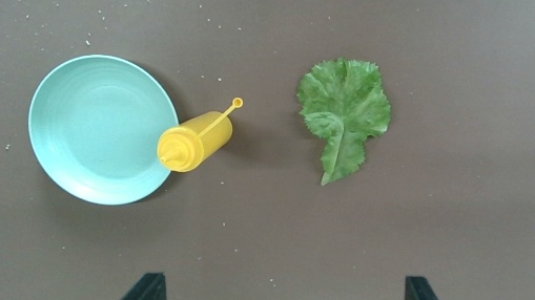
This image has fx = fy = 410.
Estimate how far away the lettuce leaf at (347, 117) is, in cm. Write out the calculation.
Real size ≈ 14.1 cm
Opposite edges: (330, 60), (361, 163)
Size in the image = sqrt((361 - 330)^2 + (163 - 60)^2) = 108 px
Distance from the camera = focal length * real size / size in the image = 410 * 14.1 / 108 = 53.5 cm
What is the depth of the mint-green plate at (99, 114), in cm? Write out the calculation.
Real size ≈ 19.6 cm
Opposite edges: (89, 200), (113, 57)
Size in the image = sqrt((113 - 89)^2 + (200 - 57)^2) = 145 px
Distance from the camera = focal length * real size / size in the image = 410 * 19.6 / 145 = 55.4 cm
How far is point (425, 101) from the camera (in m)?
0.541
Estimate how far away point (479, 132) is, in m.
0.547
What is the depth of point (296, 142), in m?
0.553
